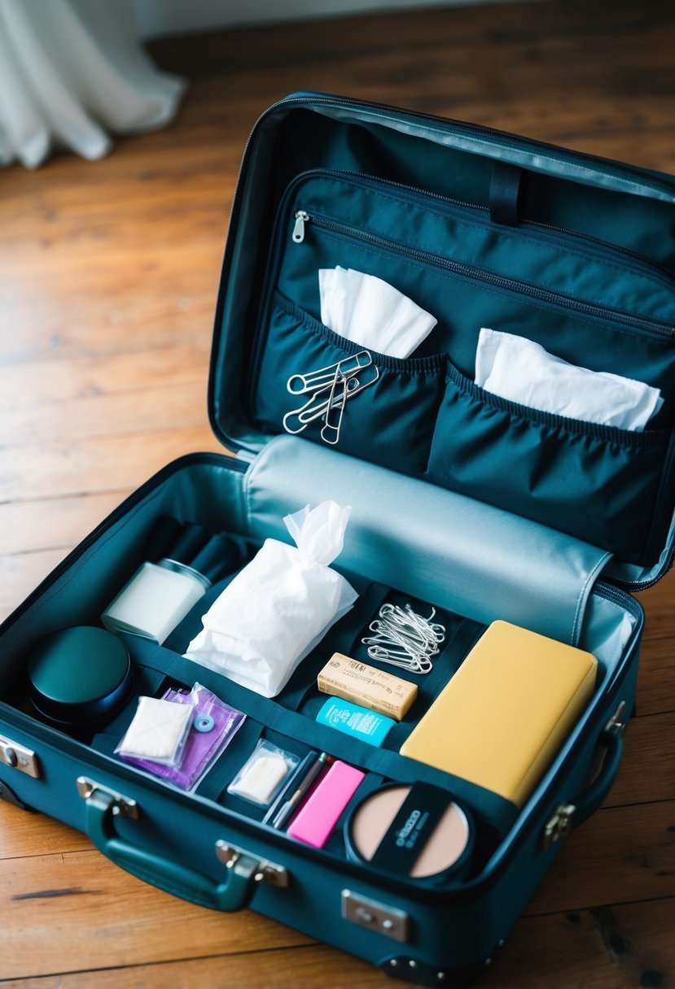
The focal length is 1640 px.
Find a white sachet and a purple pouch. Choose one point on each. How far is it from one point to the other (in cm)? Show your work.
White sachet: pixel (278, 604), depth ≈ 107.8 cm
Purple pouch: pixel (198, 738), depth ≈ 104.1 cm
Difference in the image plane ≈ 9.6 cm
Depth difference = 107.8 − 104.1 = 3.7 cm
Distance = √(difference in the image plane² + depth difference²) = √(9.6² + 3.7²) = 10.3 cm
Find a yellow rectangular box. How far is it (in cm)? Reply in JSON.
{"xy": [506, 710], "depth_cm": 102.4}
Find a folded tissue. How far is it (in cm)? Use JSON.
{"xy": [560, 383], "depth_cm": 104.9}
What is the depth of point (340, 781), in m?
1.015
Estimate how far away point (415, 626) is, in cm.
111.4
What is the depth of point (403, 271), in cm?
109.3
